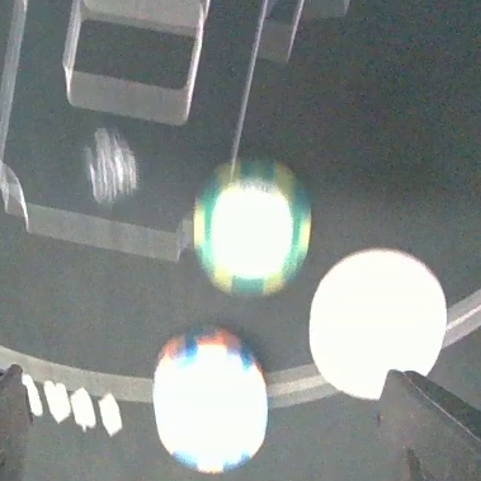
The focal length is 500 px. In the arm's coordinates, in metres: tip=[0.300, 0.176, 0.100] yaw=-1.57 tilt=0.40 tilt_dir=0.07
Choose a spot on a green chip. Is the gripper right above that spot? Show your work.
Green chip: pixel (250, 227)
Spot straight below the gripper: (211, 300)
Offset right in the picture ≈ 0.014 m
Offset up in the picture ≈ 0.028 m
Picture right, in the arm's axes = (cos(yaw), sin(yaw)) = (cos(-1.57), sin(-1.57)) = (0.001, -1.000)
Picture up, in the arm's axes = (-sin(yaw), cos(yaw)) = (1.000, 0.001)
Move = offset right · picture right + offset up · picture up = 0.014 · (0.001, -1.000) + 0.028 · (1.000, 0.001) = (0.028, -0.014) m
New position = tip + move = (0.300, 0.176) + (0.028, -0.014) = (0.328, 0.162) m
Distance to move = √(0.028² + (-0.014)²) = 0.031 m
Lined up (within 0.02 m)? 0.031 ≥ 0.02, so no
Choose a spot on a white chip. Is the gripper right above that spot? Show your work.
White chip: pixel (210, 399)
Spot straight below the gripper: (211, 300)
Offset right in the picture ≈ -0.001 m
Offset up in the picture ≈ -0.032 m
Picture right, in the arm's axes = (cos(yaw), sin(yaw)) = (cos(-1.57), sin(-1.57)) = (0.001, -1.000)
Picture up, in the arm's axes = (-sin(yaw), cos(yaw)) = (1.000, 0.001)
Move = offset right · picture right + offset up · picture up = -0.001 · (0.001, -1.000) + (-0.032) · (1.000, 0.001) = (-0.032, 0.001) m
New position = tip + move = (0.300, 0.176) + (-0.032, 0.001) = (0.268, 0.177) m
Distance to move = √((-0.032)² + 0.001²) = 0.032 m
Lined up (within 0.02 m)? 0.032 ≥ 0.02, so no
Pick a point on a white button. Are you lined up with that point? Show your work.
White button: pixel (378, 321)
Spot straight below the gripper: (211, 300)
Offset right in the picture ≈ 0.060 m
Offset up in the picture ≈ -0.006 m
Picture right, in the arm's axes = (cos(yaw), sin(yaw)) = (cos(-1.57), sin(-1.57)) = (0.001, -1.000)
Picture up, in the arm's axes = (-sin(yaw), cos(yaw)) = (1.000, 0.001)
Move = offset right · picture right + offset up · picture up = 0.060 · (0.001, -1.000) + (-0.006) · (1.000, 0.001) = (-0.006, -0.060) m
New position = tip + move = (0.300, 0.176) + (-0.006, -0.060) = (0.294, 0.116) m
Distance to move = √((-0.006)² + (-0.060)²) = 0.060 m
Lined up (within 0.02 m)? 0.060 ≥ 0.02, so no
